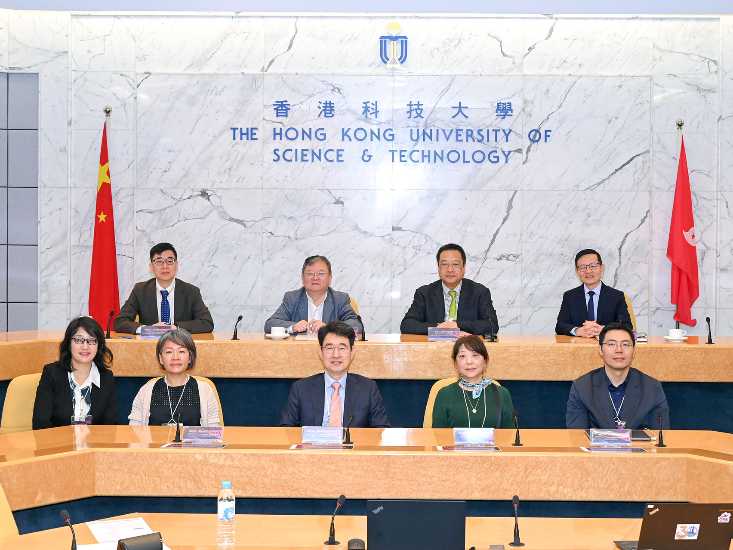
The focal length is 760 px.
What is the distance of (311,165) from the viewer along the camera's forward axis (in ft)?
22.0

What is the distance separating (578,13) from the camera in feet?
21.5

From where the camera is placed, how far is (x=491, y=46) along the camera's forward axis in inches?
261

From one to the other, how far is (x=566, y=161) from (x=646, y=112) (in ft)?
2.63

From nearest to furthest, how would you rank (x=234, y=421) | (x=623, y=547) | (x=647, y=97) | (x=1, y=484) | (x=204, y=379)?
(x=623, y=547), (x=1, y=484), (x=204, y=379), (x=234, y=421), (x=647, y=97)

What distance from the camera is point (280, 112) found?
264 inches

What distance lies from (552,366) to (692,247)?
2.70 meters

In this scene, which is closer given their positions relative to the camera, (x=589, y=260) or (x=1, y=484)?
(x=1, y=484)

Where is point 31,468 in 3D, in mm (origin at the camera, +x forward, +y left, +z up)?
(2780, 1220, -702)

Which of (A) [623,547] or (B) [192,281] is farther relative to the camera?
(B) [192,281]

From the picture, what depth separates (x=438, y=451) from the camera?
297cm

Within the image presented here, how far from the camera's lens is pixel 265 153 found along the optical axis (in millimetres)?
6727

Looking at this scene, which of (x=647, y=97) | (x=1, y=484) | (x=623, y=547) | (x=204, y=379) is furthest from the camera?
(x=647, y=97)

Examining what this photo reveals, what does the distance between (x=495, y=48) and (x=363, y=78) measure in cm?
119

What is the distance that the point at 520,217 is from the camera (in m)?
6.69

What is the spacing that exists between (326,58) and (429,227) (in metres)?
1.74

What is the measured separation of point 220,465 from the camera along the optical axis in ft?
9.77

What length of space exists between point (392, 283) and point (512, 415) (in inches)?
138

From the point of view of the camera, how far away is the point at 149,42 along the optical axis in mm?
6669

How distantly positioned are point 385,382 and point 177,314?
1.67 m

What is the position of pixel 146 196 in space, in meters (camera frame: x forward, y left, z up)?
(6.74, 1.95, 0.69)

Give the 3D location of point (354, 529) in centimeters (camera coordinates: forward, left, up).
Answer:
(249, 4, -83)
